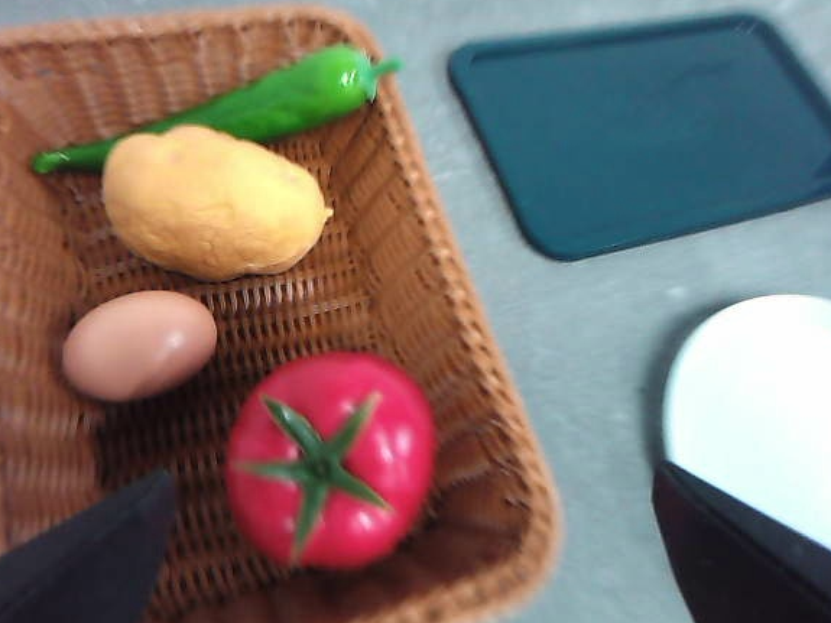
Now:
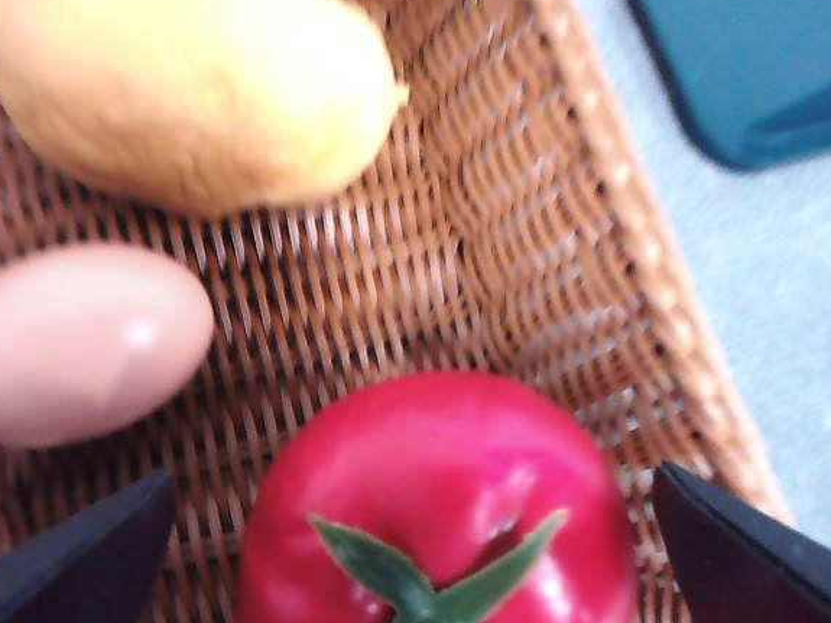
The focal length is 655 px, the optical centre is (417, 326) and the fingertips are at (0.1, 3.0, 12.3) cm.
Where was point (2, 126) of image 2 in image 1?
[105, 229]
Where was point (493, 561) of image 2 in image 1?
[347, 423]
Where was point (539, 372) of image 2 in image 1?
[414, 372]
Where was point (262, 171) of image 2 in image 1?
[247, 252]
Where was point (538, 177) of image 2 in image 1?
[407, 258]
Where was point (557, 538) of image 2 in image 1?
[378, 412]
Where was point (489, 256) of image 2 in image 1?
[386, 307]
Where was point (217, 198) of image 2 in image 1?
[223, 268]
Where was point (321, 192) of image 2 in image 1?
[280, 265]
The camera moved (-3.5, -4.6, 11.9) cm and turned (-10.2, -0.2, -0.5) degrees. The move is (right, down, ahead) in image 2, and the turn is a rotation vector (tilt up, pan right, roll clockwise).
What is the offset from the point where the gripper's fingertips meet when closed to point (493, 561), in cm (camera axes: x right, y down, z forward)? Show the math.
Same point in image 1: (347, 423)
Lens distortion: small
With the camera's turn undone = (347, 423) rotated by (10.2, 0.2, 0.5) degrees = (350, 305)
Shift in y = 305 − 561 = -256 px
Pixels from centre = 305 − 326 = -21 px
Depth = (focal length × move down − pixels from centre × move ahead) / shift = (655 × (-4.6) − (-21) × 11.9) / (-256) = (-3013 − (-249.9)) / (-256) = -2763.1 / (-256) = 10.8 cm
Right of the camera = (x − centre x) × depth / focal length = (493 − 417) × 10.8 / 655 = 1.3 cm
Down from the camera = (y − centre y) × depth / focal length = (561 − 326) × 10.8 / 655 = 3.9 cm
Offset = (right, down, depth) − fingertips = (1.3, 3.9, 10.8) − (0.1, 3.0, 12.3) = (1.2, 0.9, -1.5) cm
Between the fingers? yes
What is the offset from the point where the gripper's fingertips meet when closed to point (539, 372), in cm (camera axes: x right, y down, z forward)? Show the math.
Same point in image 1: (414, 372)
Lens distortion: small
With the camera's turn undone = (414, 372) rotated by (10.2, 0.2, 0.5) degrees = (416, 255)
Shift in x = 416 − 539 = -123 px
Pixels from centre = 416 − 417 = -1 px
Depth = (focal length × move right − pixels from centre × move ahead) / shift = (655 × (-3.5) − (-1) × 11.9) / (-123) = (-2292.5 − (-11.9)) / (-123) = -2280.6 / (-123) = 18.5 cm
Right of the camera = (x − centre x) × depth / focal length = (539 − 417) × 18.5 / 655 = 3.4 cm
Down from the camera = (y − centre y) × depth / focal length = (372 − 326) × 18.5 / 655 = 1.3 cm
Offset = (right, down, depth) − fingertips = (3.4, 1.3, 18.5) − (0.1, 3.0, 12.3) = (3.3, -1.7, 6.2) cm
Between the fingers? no
